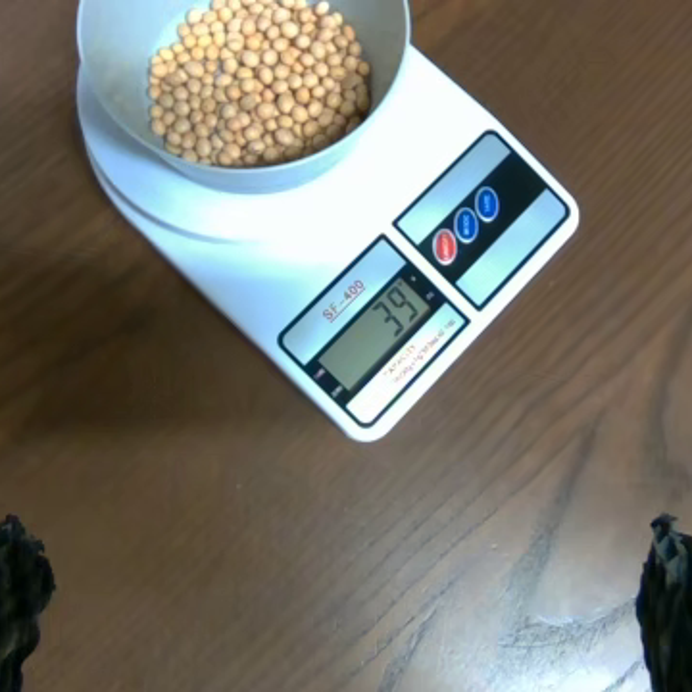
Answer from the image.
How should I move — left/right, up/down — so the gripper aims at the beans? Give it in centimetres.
3.7 cm left and 5.9 cm up to line up with the beans.
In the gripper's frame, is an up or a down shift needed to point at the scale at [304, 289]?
In the tool frame, pointing straight at the scale at [304, 289] requires the gripper to move down.
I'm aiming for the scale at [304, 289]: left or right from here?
It's left for the scale.
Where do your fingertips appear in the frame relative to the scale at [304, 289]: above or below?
In the frame, the fingertips are below the scale at [304, 289].
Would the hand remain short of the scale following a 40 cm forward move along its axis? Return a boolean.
false
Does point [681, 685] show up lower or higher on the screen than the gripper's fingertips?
In the photo, point [681, 685] appears lower than the gripper's fingertips.
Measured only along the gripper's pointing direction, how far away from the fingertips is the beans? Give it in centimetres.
Looks like 20.4 cm.
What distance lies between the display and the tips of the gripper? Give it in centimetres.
roughly 18.2 cm
